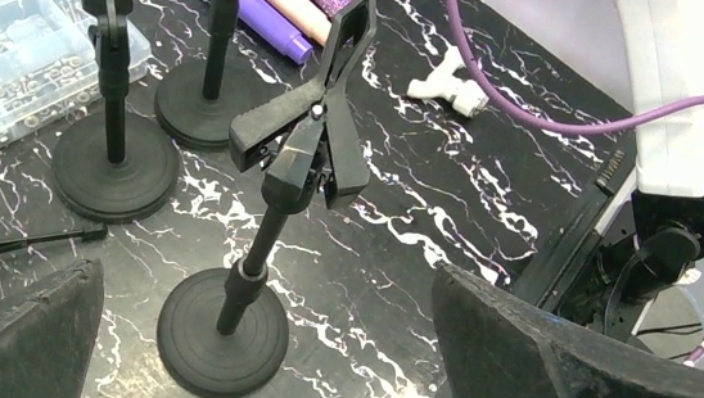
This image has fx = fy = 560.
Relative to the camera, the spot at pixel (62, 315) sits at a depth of 11.3 centimetres.
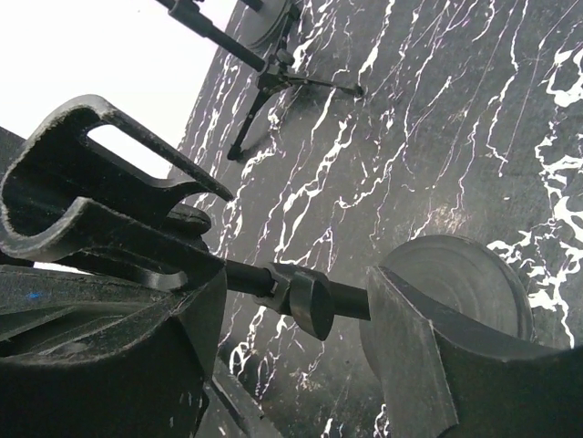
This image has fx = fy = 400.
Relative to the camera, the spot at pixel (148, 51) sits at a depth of 67.0 centimetres.
